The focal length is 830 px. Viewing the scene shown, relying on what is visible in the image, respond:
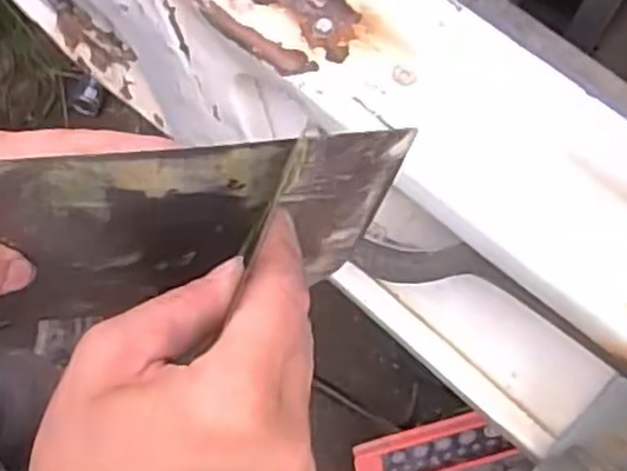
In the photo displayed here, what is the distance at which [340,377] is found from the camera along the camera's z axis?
62.92 inches

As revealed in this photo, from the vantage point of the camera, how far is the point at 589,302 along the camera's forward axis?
632 mm

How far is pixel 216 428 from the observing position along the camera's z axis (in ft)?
0.762

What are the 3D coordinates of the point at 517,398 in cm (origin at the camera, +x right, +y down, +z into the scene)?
(20.1, 16.5, 84.9)

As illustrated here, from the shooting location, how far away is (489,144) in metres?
0.657

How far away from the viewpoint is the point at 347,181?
0.346m

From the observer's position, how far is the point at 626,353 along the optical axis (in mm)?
625

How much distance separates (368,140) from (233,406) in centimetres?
13.5

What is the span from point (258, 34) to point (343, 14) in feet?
0.239

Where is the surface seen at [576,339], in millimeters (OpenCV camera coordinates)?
(260, 107, 863)

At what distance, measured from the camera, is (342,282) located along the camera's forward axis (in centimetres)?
86.8

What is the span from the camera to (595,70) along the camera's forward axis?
667mm

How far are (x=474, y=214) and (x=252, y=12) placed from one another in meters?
0.243

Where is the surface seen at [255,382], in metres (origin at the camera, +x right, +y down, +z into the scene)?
(-0.017, 0.043, 0.237)

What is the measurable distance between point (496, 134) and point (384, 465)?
836 mm

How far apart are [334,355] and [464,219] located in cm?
97.7

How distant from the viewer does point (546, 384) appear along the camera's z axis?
852mm
